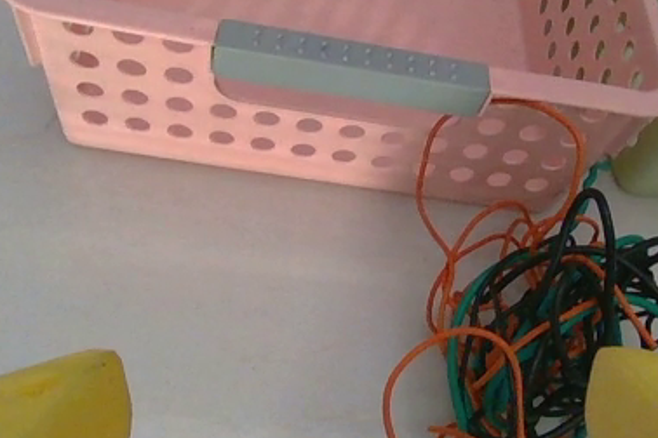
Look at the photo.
- Coming at the knot at (556, 339) from the side nearest the gripper: is that from the left or right in the image?
- Left.
- Which half of the frame is the worse place to drop a tool that must not touch the knot at (556, 339), right or left?
- Right.
